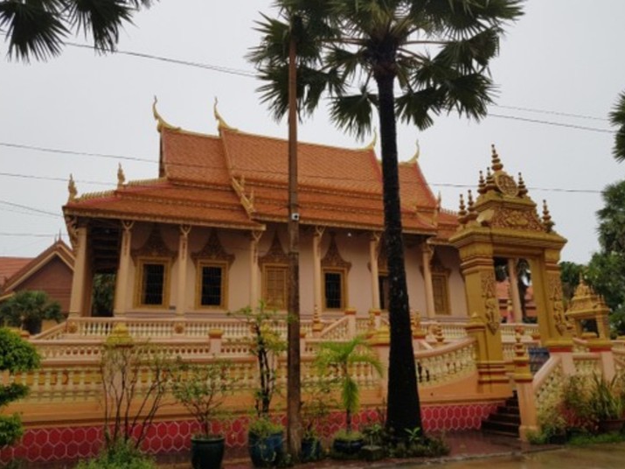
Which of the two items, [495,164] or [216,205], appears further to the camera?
[216,205]

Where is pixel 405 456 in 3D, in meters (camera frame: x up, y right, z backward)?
(-3.00, 1.25, -6.38)

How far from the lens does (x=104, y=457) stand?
5.33 metres

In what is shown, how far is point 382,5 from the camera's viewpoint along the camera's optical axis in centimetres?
736

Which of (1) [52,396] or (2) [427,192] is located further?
(2) [427,192]

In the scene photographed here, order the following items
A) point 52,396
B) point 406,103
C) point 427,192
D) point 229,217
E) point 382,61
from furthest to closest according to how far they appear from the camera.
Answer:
point 427,192
point 229,217
point 406,103
point 382,61
point 52,396

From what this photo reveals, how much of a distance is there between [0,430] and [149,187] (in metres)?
12.2

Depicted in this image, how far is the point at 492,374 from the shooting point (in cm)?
916

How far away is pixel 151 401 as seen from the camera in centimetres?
702

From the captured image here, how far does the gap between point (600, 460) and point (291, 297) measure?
15.3ft

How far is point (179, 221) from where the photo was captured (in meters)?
15.0

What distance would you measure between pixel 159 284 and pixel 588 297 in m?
14.3

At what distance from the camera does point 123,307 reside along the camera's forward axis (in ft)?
46.7

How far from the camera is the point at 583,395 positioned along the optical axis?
8.15 meters

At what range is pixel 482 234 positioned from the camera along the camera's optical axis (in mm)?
9600

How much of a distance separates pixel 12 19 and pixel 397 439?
792 cm

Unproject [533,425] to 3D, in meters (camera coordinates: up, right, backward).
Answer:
(-3.13, 3.63, -7.73)

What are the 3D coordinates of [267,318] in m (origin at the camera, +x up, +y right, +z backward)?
(-1.24, -0.66, -6.95)

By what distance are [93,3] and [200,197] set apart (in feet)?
34.0

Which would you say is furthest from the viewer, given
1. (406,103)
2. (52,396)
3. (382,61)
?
(406,103)

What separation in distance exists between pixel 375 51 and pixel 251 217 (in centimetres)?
917

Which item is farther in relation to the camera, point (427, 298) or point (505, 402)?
point (427, 298)

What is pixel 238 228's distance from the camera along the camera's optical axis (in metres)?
15.9
